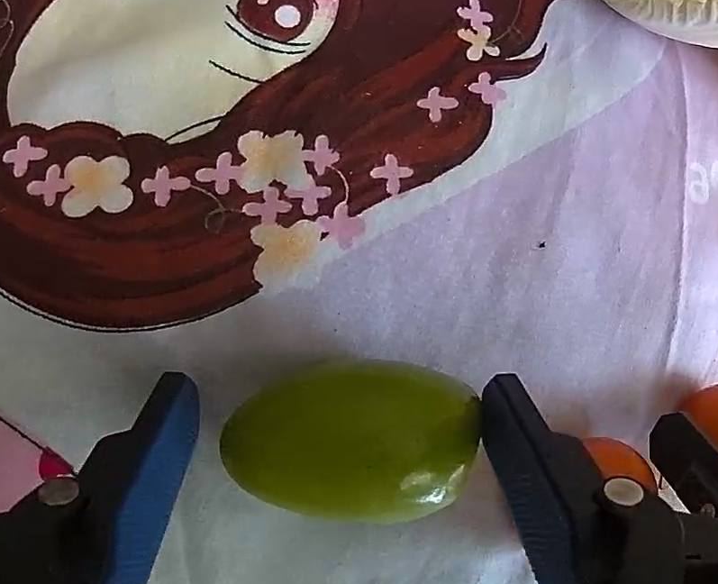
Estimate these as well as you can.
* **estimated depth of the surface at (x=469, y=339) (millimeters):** 139
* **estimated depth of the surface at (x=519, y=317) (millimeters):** 143
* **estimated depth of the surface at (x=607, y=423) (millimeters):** 152
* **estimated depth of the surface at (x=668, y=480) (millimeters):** 135
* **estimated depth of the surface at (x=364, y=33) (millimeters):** 134
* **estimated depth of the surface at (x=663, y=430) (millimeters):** 145
